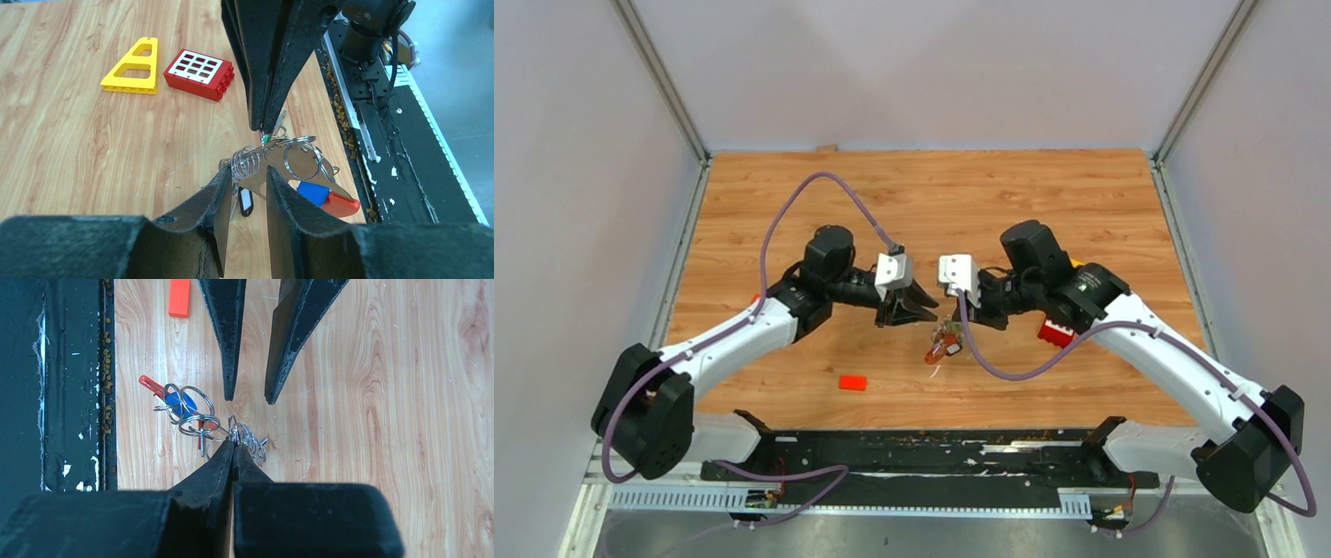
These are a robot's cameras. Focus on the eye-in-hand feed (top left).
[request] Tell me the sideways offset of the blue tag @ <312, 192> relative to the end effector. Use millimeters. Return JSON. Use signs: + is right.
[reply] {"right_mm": 49}
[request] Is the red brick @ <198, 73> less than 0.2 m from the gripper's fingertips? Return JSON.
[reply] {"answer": false}
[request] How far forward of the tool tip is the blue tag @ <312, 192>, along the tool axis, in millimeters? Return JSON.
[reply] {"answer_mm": 12}
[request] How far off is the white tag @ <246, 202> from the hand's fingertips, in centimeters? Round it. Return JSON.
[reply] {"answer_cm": 19}
